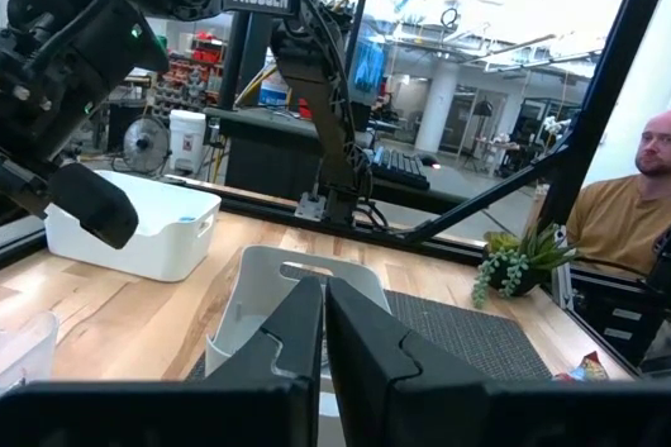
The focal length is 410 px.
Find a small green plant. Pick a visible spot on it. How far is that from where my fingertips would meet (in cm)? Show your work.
Where the fingertips would meet: pixel (324, 295), depth ≈ 11.0 cm
Small green plant: pixel (539, 252), depth ≈ 76.9 cm
Ahead = object depth - fingertip depth = 76.9 - 11.0 = 65.9 cm
Right of the fingertips ≈ 47.0 cm
Down from the fingertips ≈ 3.5 cm
Total distance = √(ahead² + right² + down²) = √(65.9² + 47.0² + 3.5²) = 81.0 cm
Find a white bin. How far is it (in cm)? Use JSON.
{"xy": [165, 250], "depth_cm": 58.3}
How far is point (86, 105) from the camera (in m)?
0.262
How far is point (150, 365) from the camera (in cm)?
42.8
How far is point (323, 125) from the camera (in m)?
0.701
